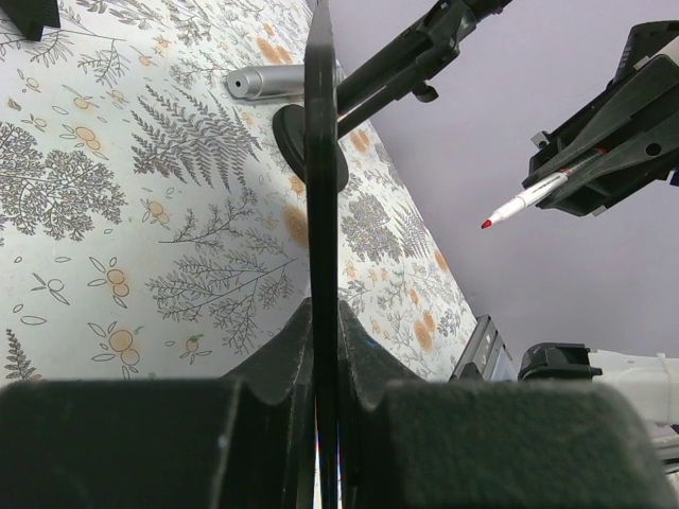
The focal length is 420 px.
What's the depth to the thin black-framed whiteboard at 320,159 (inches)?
2.9
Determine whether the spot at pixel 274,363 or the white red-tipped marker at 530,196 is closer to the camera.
spot at pixel 274,363
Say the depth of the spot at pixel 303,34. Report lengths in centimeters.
65.7
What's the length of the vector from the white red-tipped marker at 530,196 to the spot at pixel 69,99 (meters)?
0.291
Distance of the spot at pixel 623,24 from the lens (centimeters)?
58.9
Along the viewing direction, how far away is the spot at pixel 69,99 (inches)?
10.1
